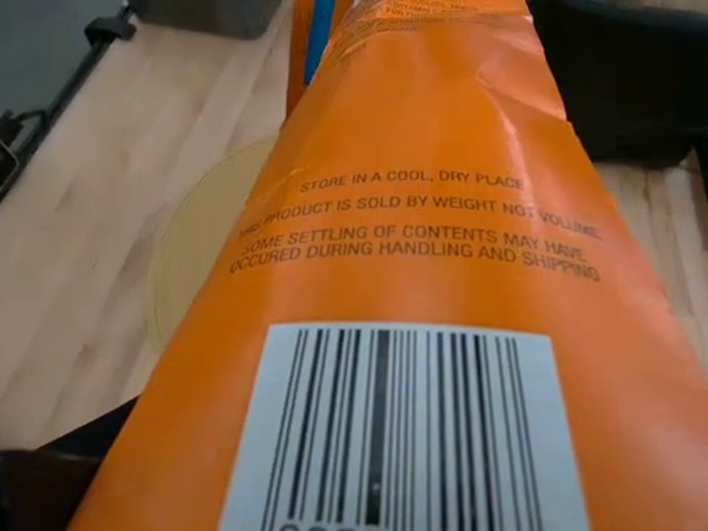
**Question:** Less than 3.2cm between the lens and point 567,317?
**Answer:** No

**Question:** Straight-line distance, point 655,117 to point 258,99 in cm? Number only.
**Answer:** 42.7

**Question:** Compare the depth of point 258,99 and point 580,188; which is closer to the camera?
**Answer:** point 580,188

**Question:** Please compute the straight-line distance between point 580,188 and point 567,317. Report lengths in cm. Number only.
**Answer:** 3.0

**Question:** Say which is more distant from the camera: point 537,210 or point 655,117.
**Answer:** point 655,117

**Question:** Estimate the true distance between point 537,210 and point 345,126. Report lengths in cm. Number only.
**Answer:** 3.6

